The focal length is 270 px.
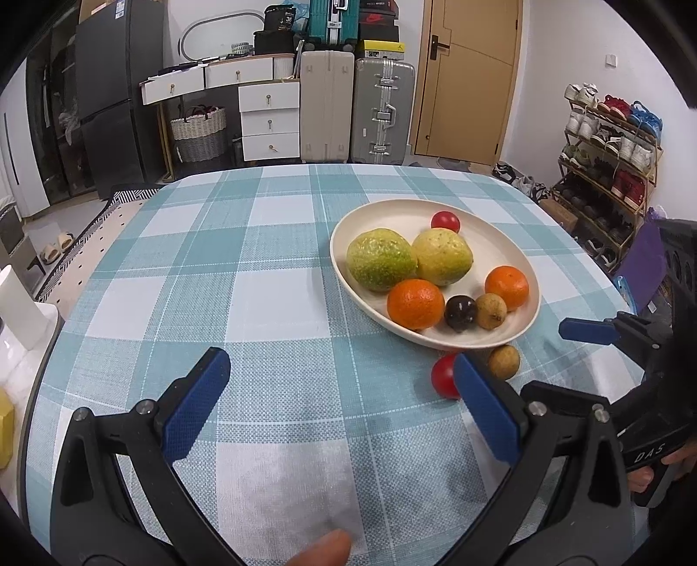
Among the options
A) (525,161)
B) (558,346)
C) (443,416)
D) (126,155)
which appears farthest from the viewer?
(525,161)

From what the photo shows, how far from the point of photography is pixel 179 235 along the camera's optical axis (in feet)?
1.041

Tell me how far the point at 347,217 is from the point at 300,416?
0.214m

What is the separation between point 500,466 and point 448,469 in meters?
0.044

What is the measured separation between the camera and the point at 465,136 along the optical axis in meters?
2.305

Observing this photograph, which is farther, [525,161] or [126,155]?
[525,161]

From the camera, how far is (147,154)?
145.5 centimetres

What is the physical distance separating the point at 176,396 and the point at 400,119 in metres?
1.952

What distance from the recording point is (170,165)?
1.621 meters

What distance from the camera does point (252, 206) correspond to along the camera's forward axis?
0.378m

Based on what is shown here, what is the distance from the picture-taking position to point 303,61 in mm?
1269

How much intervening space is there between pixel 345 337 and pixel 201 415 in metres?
0.153

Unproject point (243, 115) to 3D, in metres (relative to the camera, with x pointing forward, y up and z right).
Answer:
(1.452, 1.033, -0.637)

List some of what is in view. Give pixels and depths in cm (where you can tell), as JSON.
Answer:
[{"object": "loose red tomato", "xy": [442, 377], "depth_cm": 16.8}, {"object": "cream plate", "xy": [519, 266]}, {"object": "round table", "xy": [196, 261], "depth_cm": 28.0}, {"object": "white cylinder", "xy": [18, 301]}, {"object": "loose brown fruit", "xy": [504, 362], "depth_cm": 17.5}]

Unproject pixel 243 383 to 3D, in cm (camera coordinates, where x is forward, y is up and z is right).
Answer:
(18.1, -8.3, -7.3)

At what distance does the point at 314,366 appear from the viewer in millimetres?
198

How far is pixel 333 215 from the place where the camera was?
366 mm

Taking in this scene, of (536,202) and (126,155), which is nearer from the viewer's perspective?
(126,155)
